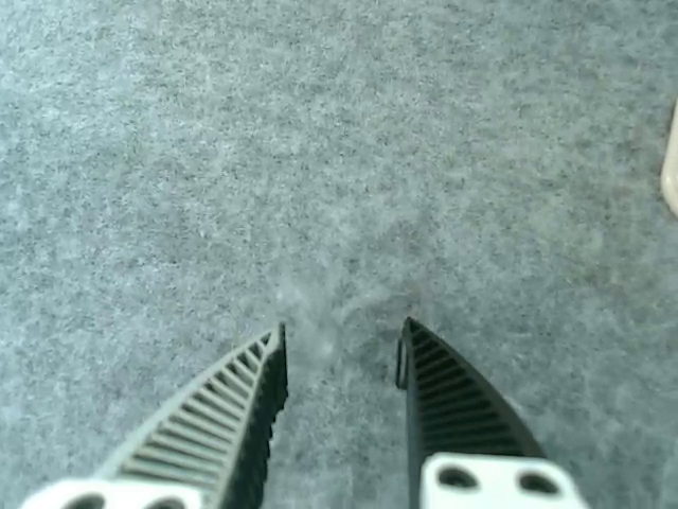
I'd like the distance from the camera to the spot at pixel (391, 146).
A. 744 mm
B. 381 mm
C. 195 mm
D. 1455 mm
C
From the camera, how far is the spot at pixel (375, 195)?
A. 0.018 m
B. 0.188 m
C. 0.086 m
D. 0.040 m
B
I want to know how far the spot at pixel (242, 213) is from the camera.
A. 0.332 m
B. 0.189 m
B
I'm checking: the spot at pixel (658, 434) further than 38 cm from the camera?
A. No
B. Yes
A
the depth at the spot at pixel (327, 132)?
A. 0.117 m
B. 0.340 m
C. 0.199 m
C
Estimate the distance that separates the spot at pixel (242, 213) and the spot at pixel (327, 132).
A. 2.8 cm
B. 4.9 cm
B
